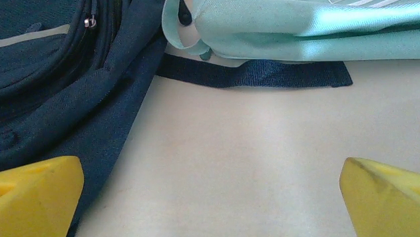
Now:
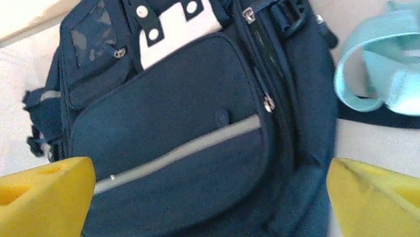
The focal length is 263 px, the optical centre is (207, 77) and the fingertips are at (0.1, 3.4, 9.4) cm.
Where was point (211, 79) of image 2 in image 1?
[44, 0]
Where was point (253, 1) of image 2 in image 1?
out of view
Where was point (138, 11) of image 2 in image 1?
out of view
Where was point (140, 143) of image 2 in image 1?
out of view
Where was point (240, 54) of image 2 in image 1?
out of view
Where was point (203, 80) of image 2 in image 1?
[35, 0]
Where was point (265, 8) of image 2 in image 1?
out of view
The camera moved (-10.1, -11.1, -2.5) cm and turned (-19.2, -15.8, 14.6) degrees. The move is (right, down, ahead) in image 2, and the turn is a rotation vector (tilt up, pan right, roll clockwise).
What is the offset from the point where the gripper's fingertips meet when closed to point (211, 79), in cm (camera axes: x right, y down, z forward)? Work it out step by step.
Same point in image 1: (44, 0)
Lens distortion: small
Corrected for the turn = (44, 0) rotated by (19.2, 15.8, -14.6) degrees = (93, -53)
Parallax in y = -53 - 79 = -132 px
Pixels from centre = -53 - 77 = -130 px
Depth = (focal length * move down - pixels from centre * move ahead) / parallax = (263 * (-11.1) - (-130) * (-2.5)) / (-132) = (-2919.3 - 325) / (-132) = -3244.3 / (-132) = 24.6 cm
Right of the camera = (x - centre x) * depth / focal length = (211 - 207) * 24.6 / 263 = 0.4 cm
Down from the camera = (y - centre y) * depth / focal length = (79 - 77) * 24.6 / 263 = 0.2 cm
Offset = (right, down, depth) - fingertips = (0.4, 0.2, 24.6) - (0.1, 3.4, 9.4) = (0.3, -3.2, 15.2) cm
Between the fingers? no
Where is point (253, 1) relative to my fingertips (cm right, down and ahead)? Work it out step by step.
Same point in image 1: out of view, so can't triangulate
Depth ≈ 25.2 cm
Right of the camera = (x - centre x) * depth / focal length = (253 - 207) * 25.2 / 263 = 4.4 cm
Down from the camera = (y - centre y) * depth / focal length = (1 - 77) * 25.2 / 263 = -7.3 cm
Offset = (right, down, depth) - fingertips = (4.4, -7.3, 25.2) - (0.1, 3.4, 9.4) = (4.3, -10.7, 15.8) cm
Between the fingers? no
